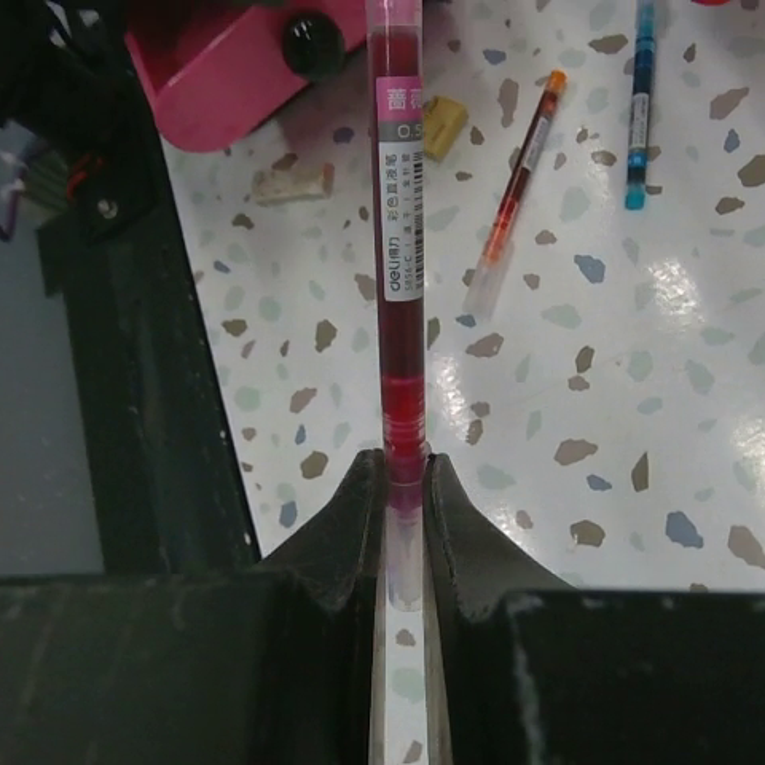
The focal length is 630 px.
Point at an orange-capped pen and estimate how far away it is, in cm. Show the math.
Position in the image: (491, 266)
Edge pixels: (475, 316), (557, 71)
Span in pixels = sqrt((557 - 475)^2 + (316 - 71)^2) = 258 px
Real span: about 14.1 cm
Depth = focal length * real span / span in pixels = 630 * 14.1 / 258 = 34.4 cm
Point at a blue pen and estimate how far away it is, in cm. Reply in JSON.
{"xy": [638, 123], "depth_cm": 31.5}
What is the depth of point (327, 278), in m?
0.38
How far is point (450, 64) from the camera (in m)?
0.38
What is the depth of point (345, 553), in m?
0.09
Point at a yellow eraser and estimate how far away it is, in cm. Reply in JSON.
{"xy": [447, 115], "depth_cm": 35.8}
